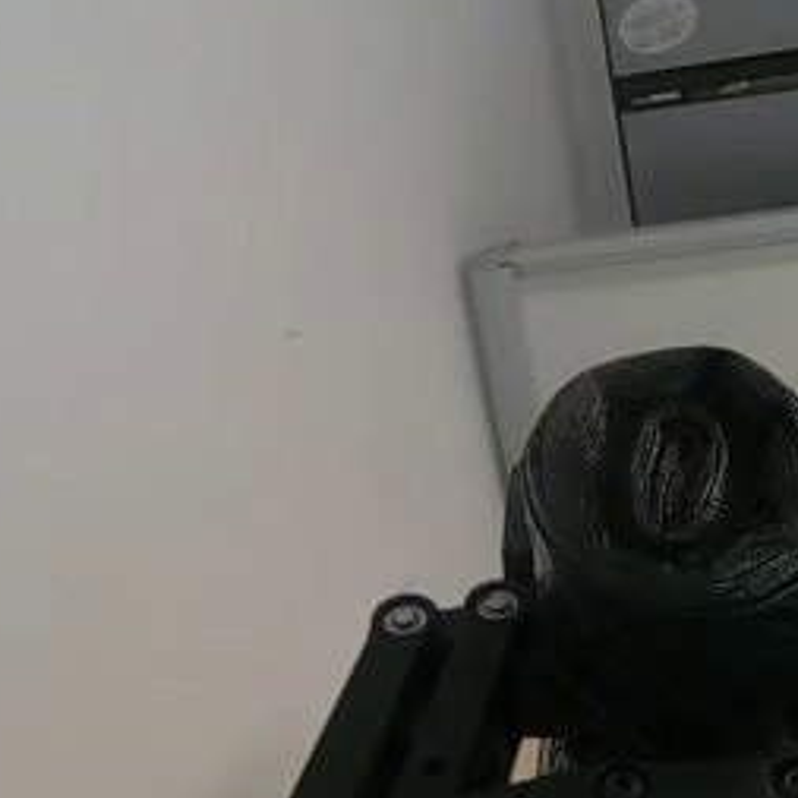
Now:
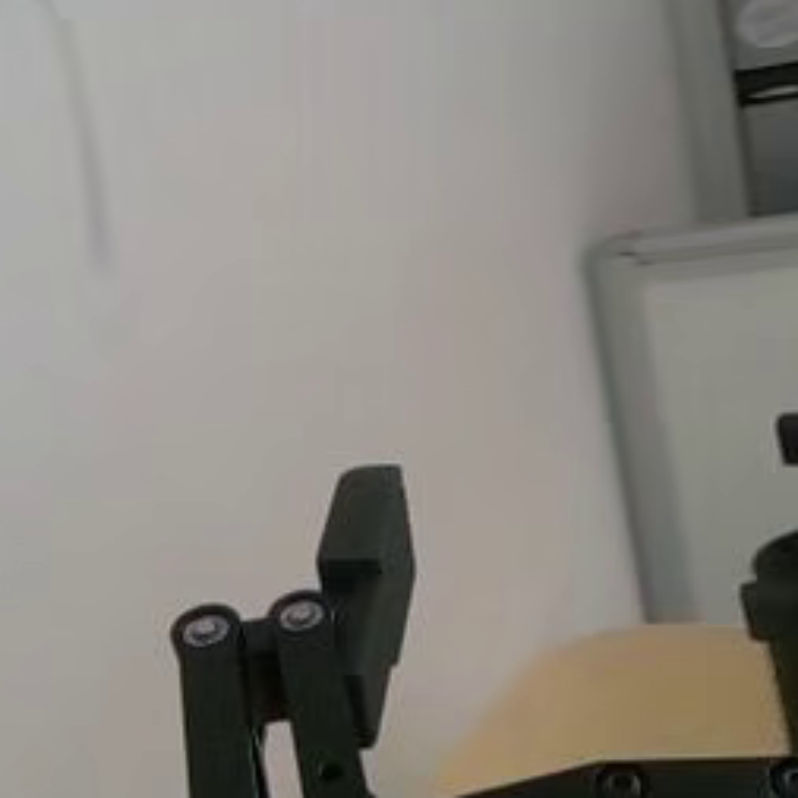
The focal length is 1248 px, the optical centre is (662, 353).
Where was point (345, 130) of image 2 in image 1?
[201, 138]
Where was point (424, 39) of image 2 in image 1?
[287, 43]
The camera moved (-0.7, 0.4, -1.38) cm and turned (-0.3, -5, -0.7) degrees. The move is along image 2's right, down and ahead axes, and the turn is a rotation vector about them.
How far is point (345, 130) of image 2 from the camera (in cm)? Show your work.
In image 1: (201, 138)
Lens distortion: small
Corrected for the turn = (201, 138) rotated by (0.3, 5, 0.7) degrees = (323, 132)
Disparity in x = 323 - 345 = -22 px
Pixels from centre = 323 - 662 = -339 px
Depth = (focal length · move right - pixels from centre · move ahead) / disparity = (1248 · (-0.7) - (-339) · (-1.38)) / (-22) = (-873.6 - 467.82) / (-22) = -1341.42 / (-22) = 61.0 cm
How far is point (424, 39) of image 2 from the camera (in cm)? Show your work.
In image 1: (287, 43)
Lens distortion: small
Corrected for the turn = (287, 43) rotated by (0.3, 5, 0.7) degrees = (406, 39)
Disparity in x = 406 - 424 = -18 px
Pixels from centre = 406 - 662 = -256 px
Depth = (focal length · move right - pixels from centre · move ahead) / disparity = (1248 · (-0.7) - (-256) · (-1.38)) / (-18) = (-873.6 - 353.28) / (-18) = -1226.88 / (-18) = 68.2 cm
